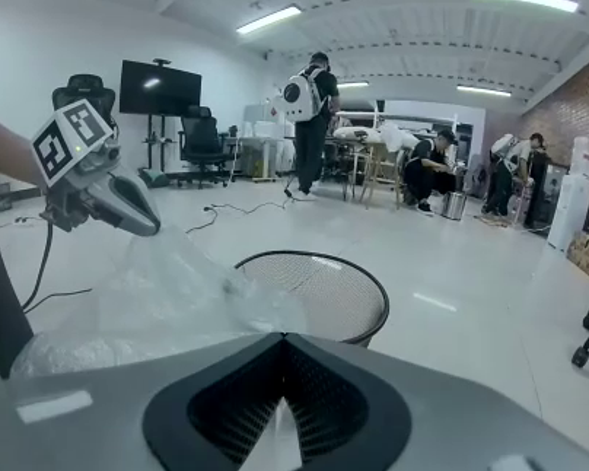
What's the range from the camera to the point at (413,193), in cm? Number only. 269.3
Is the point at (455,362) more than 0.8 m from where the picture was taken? No.
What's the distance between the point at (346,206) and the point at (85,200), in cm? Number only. 224.9
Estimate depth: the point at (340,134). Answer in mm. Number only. 2461
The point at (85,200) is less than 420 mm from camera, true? Yes.
